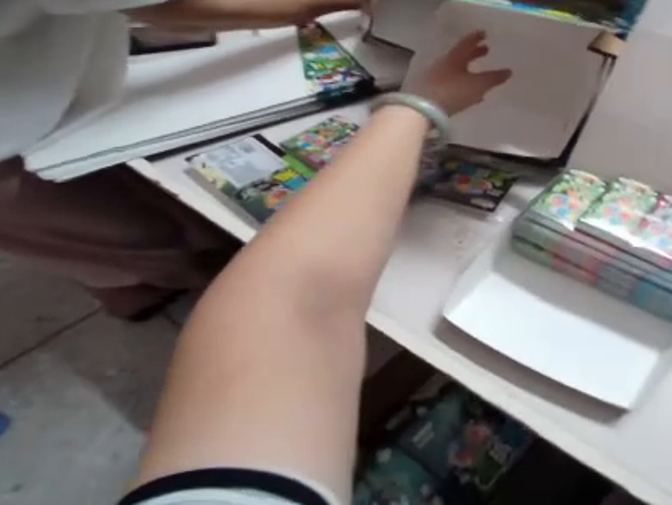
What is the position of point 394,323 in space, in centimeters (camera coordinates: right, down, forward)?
(5.4, 8.5, 51.3)

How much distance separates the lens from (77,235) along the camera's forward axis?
0.931 m

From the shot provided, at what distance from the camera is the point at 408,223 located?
23.20 inches

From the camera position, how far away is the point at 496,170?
576 millimetres

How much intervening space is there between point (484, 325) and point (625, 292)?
5.38 inches

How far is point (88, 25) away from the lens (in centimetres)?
62.3

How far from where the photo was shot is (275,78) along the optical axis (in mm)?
715

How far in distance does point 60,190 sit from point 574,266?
24.64 inches

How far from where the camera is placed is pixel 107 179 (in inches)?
30.72

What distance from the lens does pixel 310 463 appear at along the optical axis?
247 mm

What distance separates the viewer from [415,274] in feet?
1.766

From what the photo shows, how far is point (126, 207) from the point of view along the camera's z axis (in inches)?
33.87

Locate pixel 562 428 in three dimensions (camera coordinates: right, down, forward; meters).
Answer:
(0.174, 0.188, 0.425)

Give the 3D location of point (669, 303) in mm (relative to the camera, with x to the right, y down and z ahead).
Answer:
(280, 73, 414)
